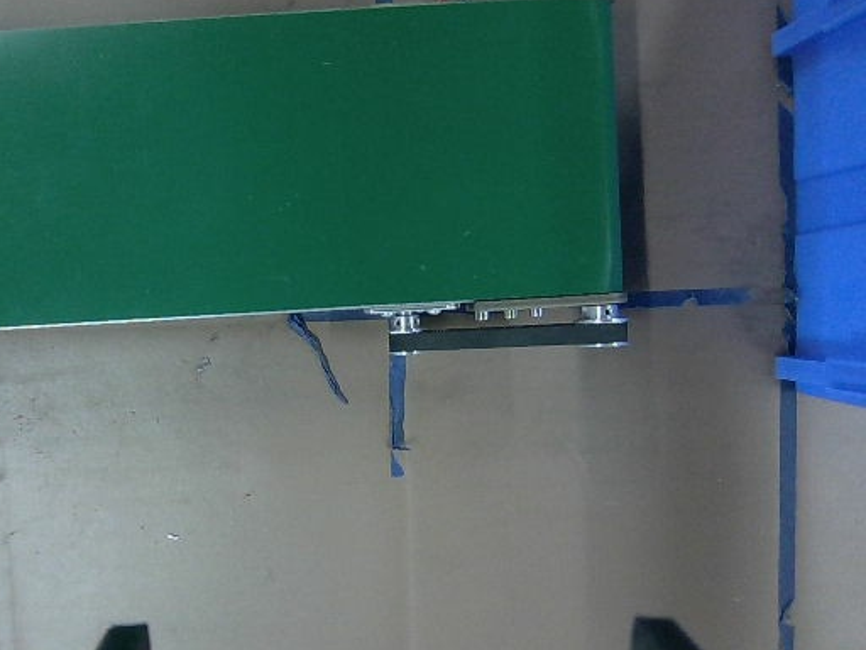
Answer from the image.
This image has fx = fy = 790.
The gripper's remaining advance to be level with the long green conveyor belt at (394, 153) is 0.256 m.
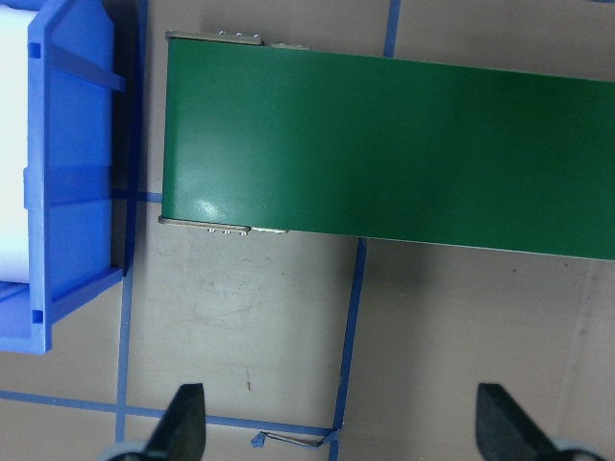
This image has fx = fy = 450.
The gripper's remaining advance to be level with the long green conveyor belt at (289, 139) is 0.233 m.
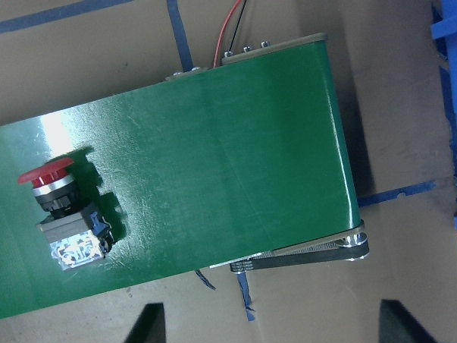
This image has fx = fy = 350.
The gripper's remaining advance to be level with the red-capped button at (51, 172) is 0.098 m.
